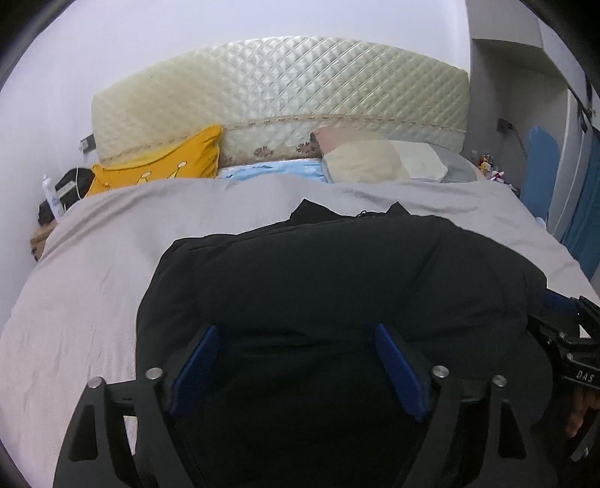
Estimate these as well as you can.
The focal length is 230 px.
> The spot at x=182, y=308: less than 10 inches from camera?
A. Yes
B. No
A. Yes
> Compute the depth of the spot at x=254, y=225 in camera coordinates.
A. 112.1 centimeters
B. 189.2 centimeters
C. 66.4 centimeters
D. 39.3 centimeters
D. 39.3 centimeters
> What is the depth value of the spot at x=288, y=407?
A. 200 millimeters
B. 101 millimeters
B. 101 millimeters
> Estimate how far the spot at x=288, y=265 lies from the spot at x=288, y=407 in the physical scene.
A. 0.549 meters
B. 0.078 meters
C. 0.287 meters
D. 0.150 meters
B. 0.078 meters
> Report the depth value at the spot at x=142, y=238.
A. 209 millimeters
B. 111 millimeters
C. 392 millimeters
C. 392 millimeters
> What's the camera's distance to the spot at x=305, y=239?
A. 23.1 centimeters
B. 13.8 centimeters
B. 13.8 centimeters
